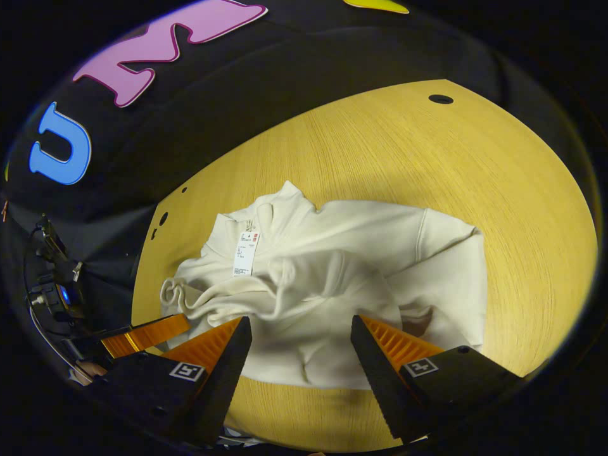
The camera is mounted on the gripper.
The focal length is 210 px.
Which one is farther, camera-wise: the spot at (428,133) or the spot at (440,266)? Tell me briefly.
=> Farther: the spot at (428,133)
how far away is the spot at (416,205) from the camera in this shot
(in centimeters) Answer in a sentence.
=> I'd say 21.1 cm.
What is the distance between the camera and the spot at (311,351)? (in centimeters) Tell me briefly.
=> Maybe 16.2 cm.
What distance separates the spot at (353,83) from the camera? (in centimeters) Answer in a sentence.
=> I'd estimate 36.8 cm.
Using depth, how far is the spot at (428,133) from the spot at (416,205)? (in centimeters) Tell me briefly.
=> Roughly 16.2 cm in a straight line.
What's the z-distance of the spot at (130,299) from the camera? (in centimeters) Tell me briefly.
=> Depth: 59.2 cm.
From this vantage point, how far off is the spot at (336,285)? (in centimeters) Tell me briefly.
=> About 18.6 cm.
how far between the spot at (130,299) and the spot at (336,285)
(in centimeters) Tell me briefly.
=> roughly 93.2 cm
